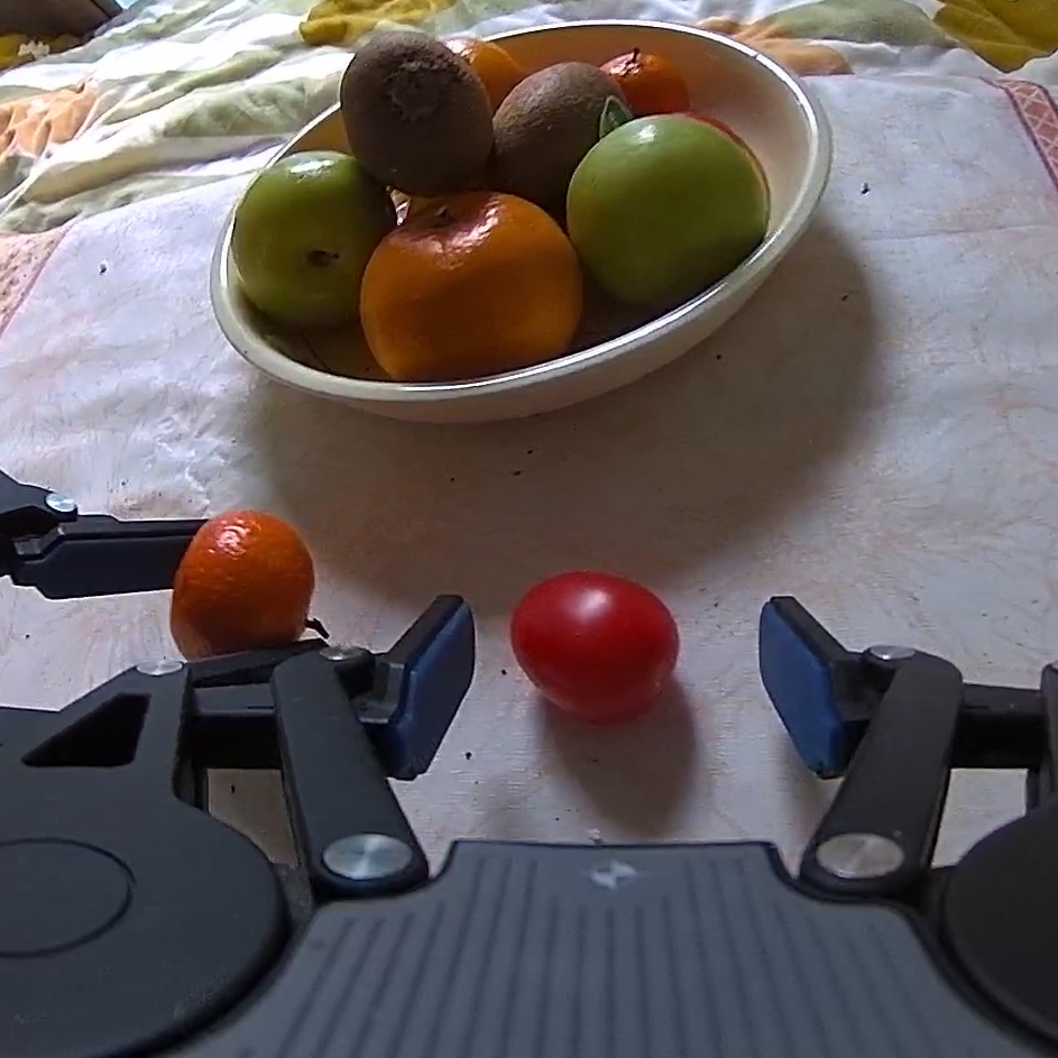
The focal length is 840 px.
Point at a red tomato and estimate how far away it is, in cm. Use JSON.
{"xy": [595, 640], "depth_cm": 15.4}
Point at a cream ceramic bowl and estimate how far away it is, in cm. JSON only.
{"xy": [751, 93], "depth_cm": 26.6}
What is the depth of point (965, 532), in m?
0.179
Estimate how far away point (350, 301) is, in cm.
23.2
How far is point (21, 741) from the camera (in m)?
0.064
